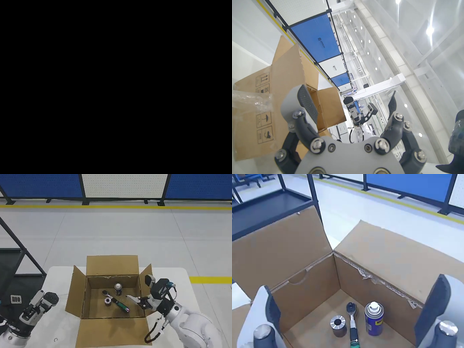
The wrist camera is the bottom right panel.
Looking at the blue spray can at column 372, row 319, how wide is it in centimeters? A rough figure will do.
Side to side, the width of the blue spray can at column 372, row 319 is about 4 cm.
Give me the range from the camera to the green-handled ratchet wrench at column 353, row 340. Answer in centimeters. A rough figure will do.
The camera sees the green-handled ratchet wrench at column 353, row 340 at a depth of 39 cm.
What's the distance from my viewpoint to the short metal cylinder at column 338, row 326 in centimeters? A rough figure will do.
Relative to the camera, the short metal cylinder at column 338, row 326 sits at a depth of 39 cm.
